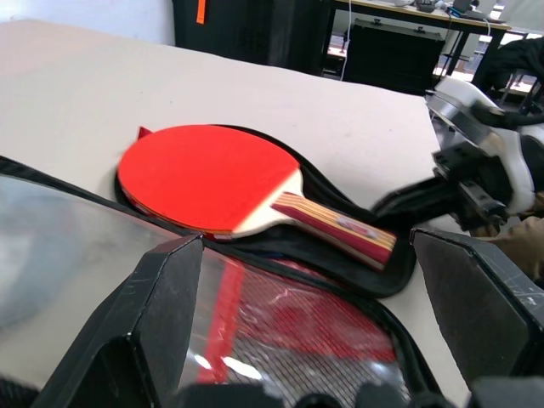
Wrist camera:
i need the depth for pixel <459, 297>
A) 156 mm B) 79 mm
B
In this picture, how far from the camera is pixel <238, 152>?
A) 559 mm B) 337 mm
B
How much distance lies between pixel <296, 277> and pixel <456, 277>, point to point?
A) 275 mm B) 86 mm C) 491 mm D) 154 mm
D
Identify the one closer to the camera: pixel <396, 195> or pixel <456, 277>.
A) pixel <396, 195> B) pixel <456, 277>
B
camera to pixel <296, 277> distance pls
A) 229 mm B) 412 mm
A
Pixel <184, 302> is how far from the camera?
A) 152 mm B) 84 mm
B
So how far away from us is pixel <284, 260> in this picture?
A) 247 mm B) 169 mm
A
